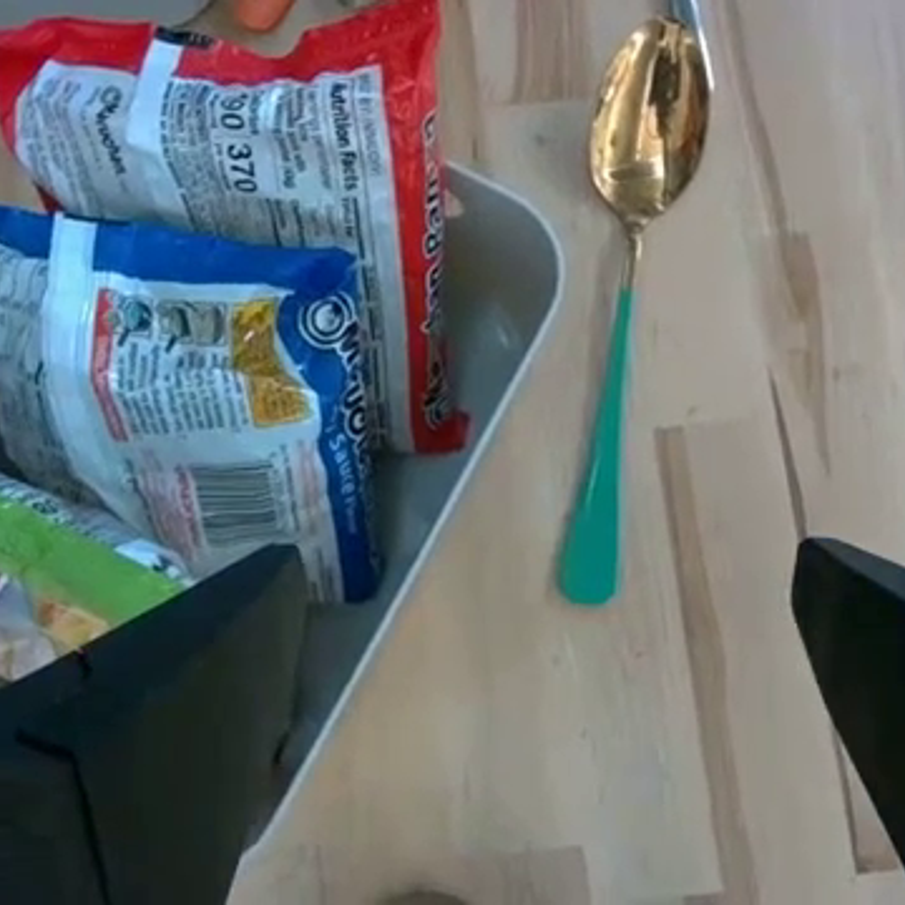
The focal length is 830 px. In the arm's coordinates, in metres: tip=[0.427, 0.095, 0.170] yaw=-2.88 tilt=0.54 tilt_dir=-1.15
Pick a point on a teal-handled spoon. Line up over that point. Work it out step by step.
Teal-handled spoon: pixel (619, 328)
Where the gripper would land: (571, 588)
Offset right in the picture ≈ 0.019 m
Offset up in the picture ≈ 0.091 m
Picture right, in the arm's axes = (cos(yaw), sin(yaw)) = (cos(-2.88), sin(-2.88)) = (-0.966, -0.259)
Picture up, in the arm's axes = (-sin(yaw), cos(yaw)) = (0.259, -0.966)
Move = offset right · picture right + offset up · picture up = 0.019 · (-0.966, -0.259) + 0.091 · (0.259, -0.966) = (0.005, -0.093) m
Goal = tip + move = (0.427, 0.095) + (0.005, -0.093) = (0.432, 0.002) m
Distance to move = √(0.005² + (-0.093)²) = 0.093 m
Already lined up (within 0.02 m)? 0.093 ≥ 0.02, so no
